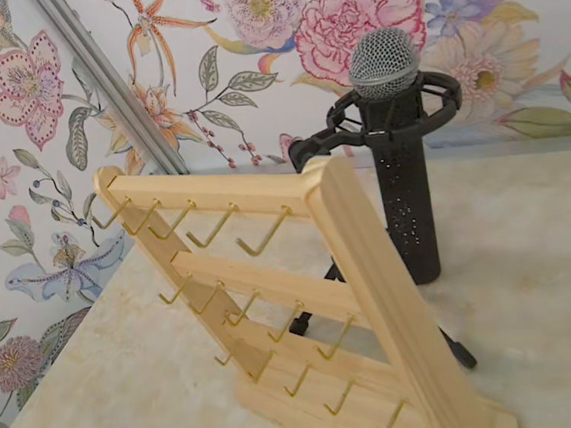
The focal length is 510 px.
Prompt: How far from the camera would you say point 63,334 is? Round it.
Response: I'd estimate 32 inches.

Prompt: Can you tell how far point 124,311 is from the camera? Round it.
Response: 30 inches or so.

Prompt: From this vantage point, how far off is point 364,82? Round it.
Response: That's 17 inches.

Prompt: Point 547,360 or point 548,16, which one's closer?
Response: Point 547,360.

